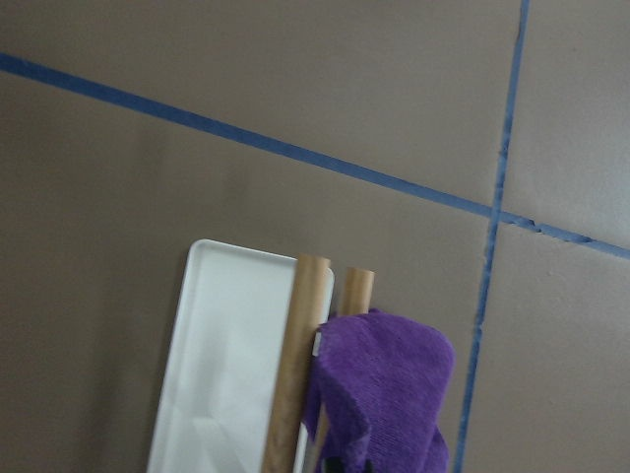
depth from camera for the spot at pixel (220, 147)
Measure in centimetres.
32.2 cm
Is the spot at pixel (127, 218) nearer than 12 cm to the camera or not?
no
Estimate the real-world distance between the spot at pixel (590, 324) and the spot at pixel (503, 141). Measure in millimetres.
226 mm
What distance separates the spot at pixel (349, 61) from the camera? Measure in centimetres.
36.1 cm
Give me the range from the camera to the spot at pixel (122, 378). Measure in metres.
0.300 m
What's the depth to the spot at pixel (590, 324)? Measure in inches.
19.3 in
